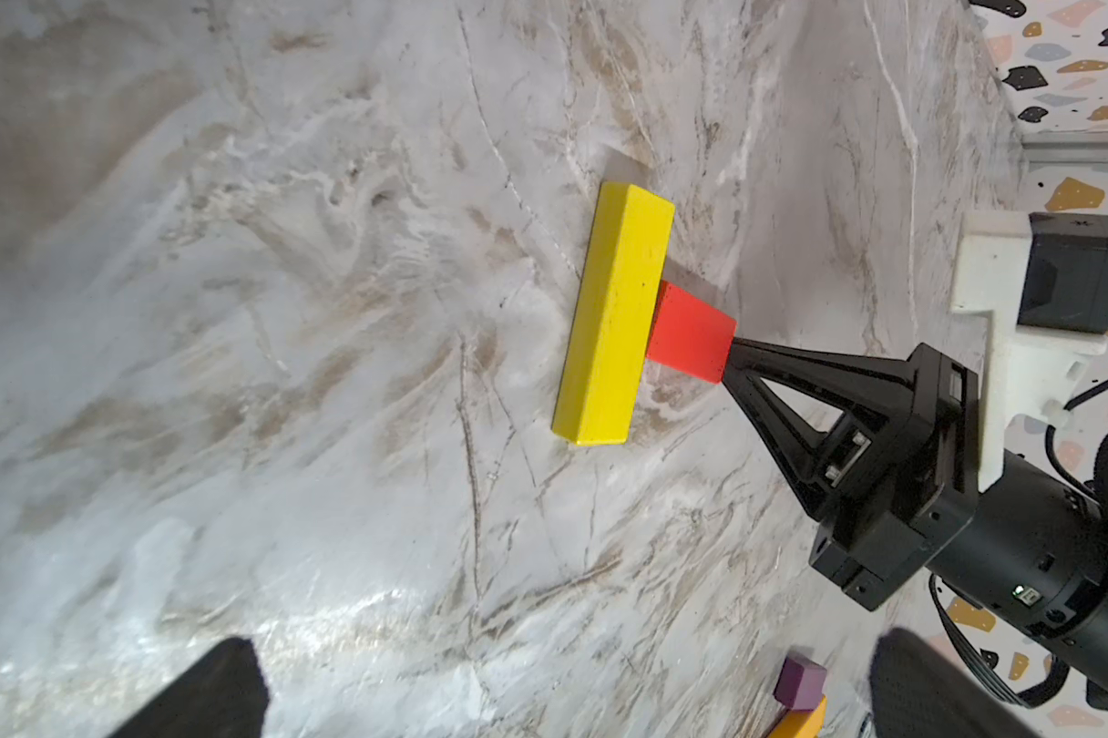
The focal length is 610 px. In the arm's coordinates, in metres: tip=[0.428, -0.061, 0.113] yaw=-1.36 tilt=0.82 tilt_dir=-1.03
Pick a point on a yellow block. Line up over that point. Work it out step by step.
Yellow block: at (635, 217)
Spot straight below the gripper: (302, 456)
Offset right in the image: about 0.118 m
Offset up in the image: about 0.053 m
Image right, in the arm's axes = (cos(yaw), sin(yaw)) = (cos(-1.36), sin(-1.36)) = (0.209, -0.978)
Image up, in the arm's axes = (-sin(yaw), cos(yaw)) = (0.978, 0.209)
Move = offset right * image right + offset up * image up = 0.118 * (0.209, -0.978) + 0.053 * (0.978, 0.209) = (0.076, -0.104) m
New position = tip + move = (0.428, -0.061) + (0.076, -0.104) = (0.504, -0.165) m
Distance to move = sqrt(0.076^2 + (-0.104)^2) = 0.129 m
Lined up already (within 0.02 m)? 0.129 >= 0.02, so no
